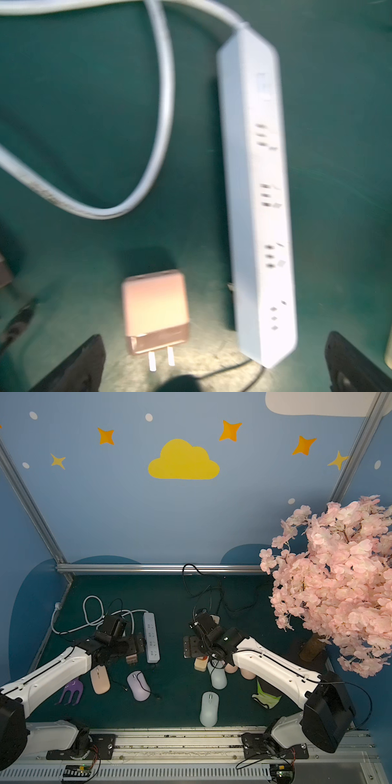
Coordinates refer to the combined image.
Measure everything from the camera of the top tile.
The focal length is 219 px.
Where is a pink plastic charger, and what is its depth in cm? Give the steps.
Pixel: (154, 315)
Opposite edges: (124, 324), (189, 317)
Size in the image = √((189 - 124)² + (324 - 317)²) = 65 px
Physical size ≈ 4.1 cm
Distance = focal length × physical size / size in the image = 219 × 4.1 / 65 = 13.8 cm
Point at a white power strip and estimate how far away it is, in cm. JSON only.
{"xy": [257, 220], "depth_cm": 15.9}
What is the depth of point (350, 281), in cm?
22.1
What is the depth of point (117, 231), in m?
0.162
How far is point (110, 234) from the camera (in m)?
0.160
